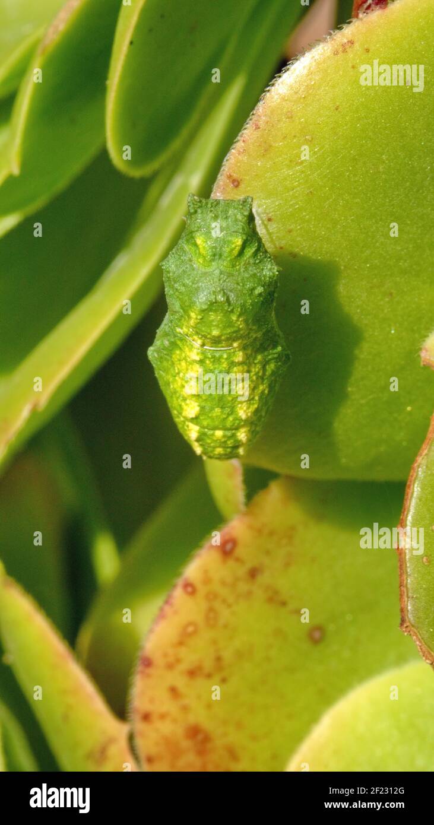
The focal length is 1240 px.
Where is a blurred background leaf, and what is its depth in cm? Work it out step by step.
Position in the image: (145, 586)
Edge pixels: (95, 677), (202, 469)
Size in the image = √((202 − 95)² + (677 − 469)²) = 234 px
Real size ≈ 2.9 cm
Depth = focal length × real size / size in the image = 1240 × 2.9 / 234 = 15.4 cm
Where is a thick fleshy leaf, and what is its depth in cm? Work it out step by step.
Position in the image: (271, 630)
Edge pixels: (157, 769), (389, 484)
Size in the image = √((389 − 157)² + (769 − 484)²) = 367 px
Real size ≈ 4.2 cm
Depth = focal length × real size / size in the image = 1240 × 4.2 / 367 = 14.2 cm
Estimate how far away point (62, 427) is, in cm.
16.5
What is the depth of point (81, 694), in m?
0.143
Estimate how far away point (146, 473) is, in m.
0.169
